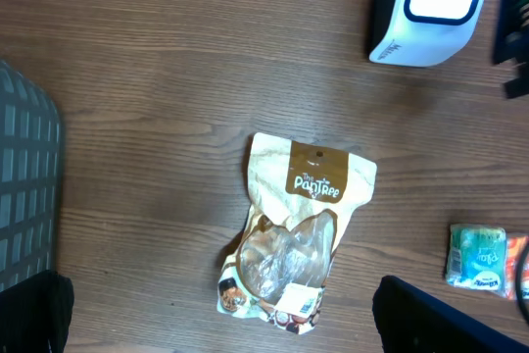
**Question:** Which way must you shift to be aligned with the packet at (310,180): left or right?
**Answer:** Pretty sure it's right.

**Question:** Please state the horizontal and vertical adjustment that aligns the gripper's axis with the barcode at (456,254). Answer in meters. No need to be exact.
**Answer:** Move 0.29 meters right and 0.18 meters down.

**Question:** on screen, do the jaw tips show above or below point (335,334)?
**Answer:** In the image, the jaw tips are above point (335,334).

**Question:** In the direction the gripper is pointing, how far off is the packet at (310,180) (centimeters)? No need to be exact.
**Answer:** The packet at (310,180): 24 centimeters.

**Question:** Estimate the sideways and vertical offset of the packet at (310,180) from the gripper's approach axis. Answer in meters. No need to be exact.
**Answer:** Shift 0.10 meters right and 0.09 meters down.

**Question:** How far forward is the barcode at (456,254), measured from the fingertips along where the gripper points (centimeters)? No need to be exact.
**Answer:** 23 centimeters from the fingertips.

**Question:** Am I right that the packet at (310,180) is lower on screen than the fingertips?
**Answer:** No.

